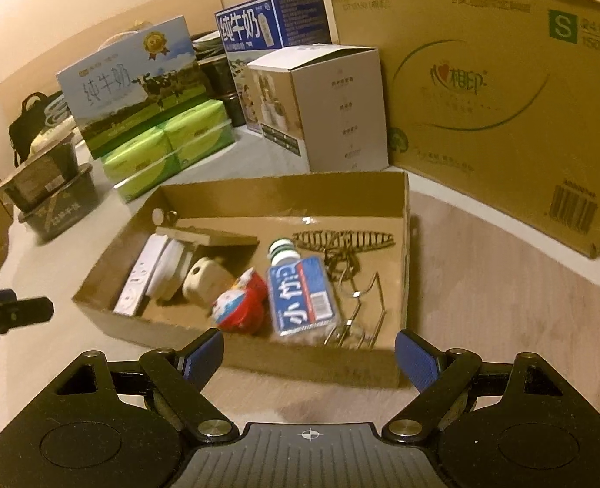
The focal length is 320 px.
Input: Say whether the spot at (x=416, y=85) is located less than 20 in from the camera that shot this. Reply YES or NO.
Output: YES
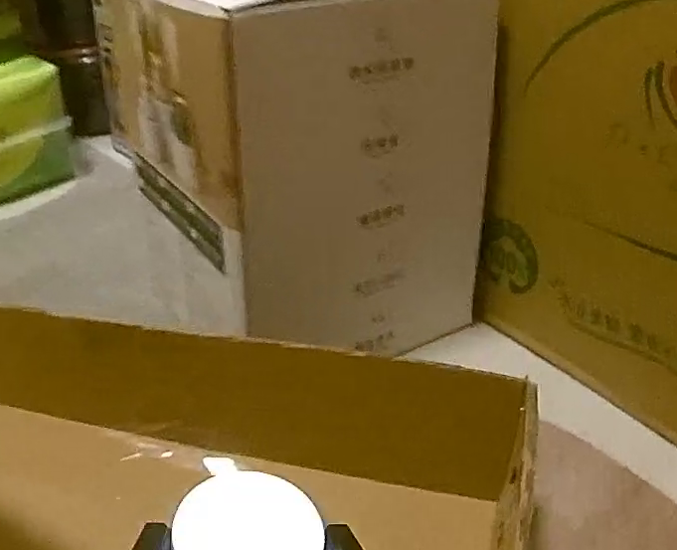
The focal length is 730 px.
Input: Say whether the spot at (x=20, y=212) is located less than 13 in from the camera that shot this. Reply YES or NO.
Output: NO
